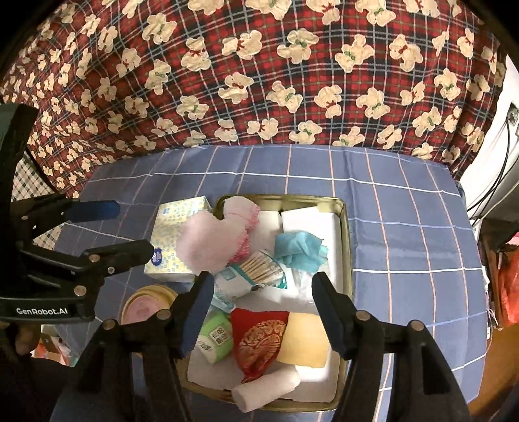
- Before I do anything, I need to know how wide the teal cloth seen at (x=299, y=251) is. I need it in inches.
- 2.7 in
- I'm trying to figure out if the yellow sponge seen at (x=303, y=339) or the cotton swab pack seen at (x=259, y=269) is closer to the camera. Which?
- The yellow sponge
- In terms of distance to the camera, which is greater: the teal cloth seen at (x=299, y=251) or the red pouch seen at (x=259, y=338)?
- The teal cloth
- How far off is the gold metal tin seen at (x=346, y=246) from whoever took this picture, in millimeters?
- 253 mm
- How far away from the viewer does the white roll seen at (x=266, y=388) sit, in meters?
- 0.158 m
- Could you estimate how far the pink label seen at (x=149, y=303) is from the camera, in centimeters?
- 22.4 cm
